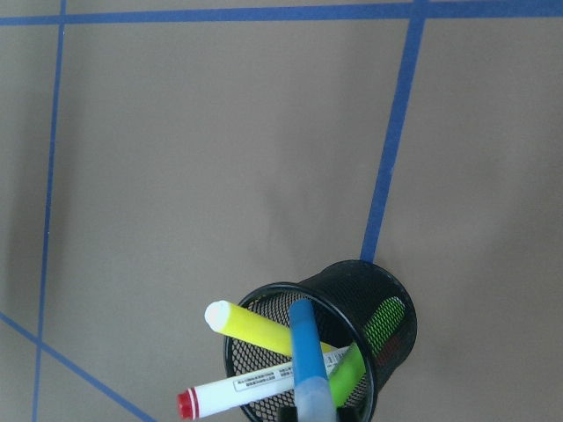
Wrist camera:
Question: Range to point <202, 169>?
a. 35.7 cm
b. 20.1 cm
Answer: a

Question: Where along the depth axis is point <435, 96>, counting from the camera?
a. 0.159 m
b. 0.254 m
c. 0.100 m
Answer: b

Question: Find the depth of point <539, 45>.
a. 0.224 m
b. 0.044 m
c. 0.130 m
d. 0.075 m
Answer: a

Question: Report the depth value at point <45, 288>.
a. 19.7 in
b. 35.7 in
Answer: a

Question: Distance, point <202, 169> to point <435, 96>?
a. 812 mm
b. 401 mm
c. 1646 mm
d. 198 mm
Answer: d

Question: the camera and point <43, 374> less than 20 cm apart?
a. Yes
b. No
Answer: b

